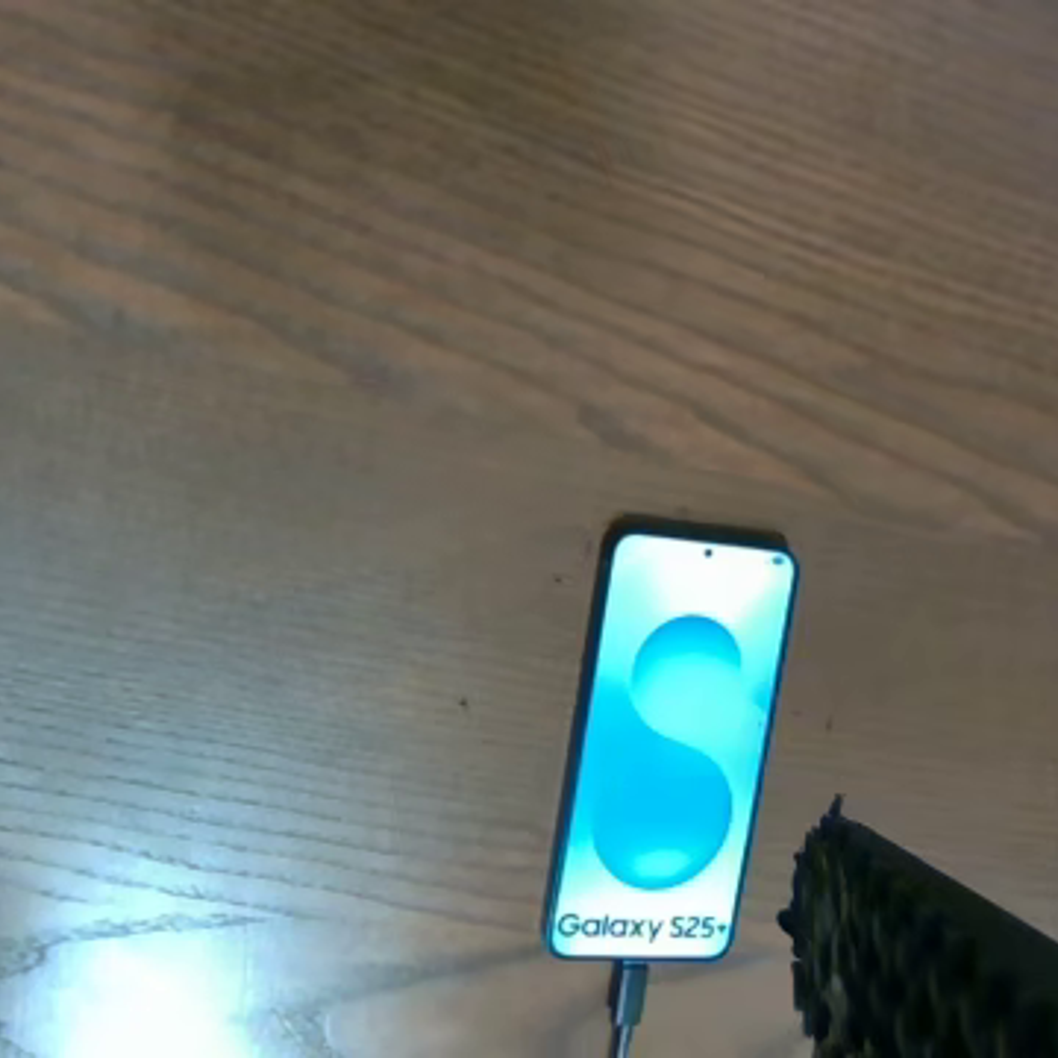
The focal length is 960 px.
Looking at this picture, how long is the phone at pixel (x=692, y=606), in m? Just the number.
0.160
